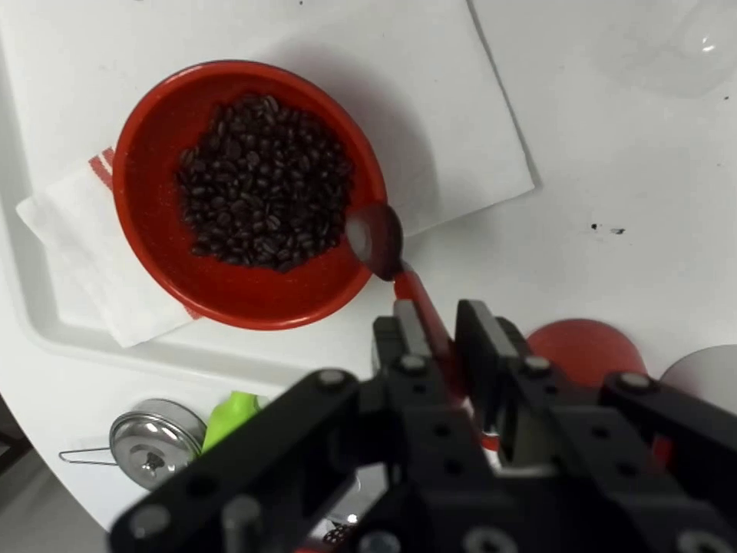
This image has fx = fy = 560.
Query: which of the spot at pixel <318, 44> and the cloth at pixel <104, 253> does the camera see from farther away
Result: The cloth at pixel <104, 253>
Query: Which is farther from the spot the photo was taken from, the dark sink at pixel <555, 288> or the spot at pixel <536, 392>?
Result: I don't see a dark sink.
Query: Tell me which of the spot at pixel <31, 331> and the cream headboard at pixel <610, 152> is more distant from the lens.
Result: I don't see the cream headboard anywhere in the frame.
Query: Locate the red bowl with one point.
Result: <249, 307>
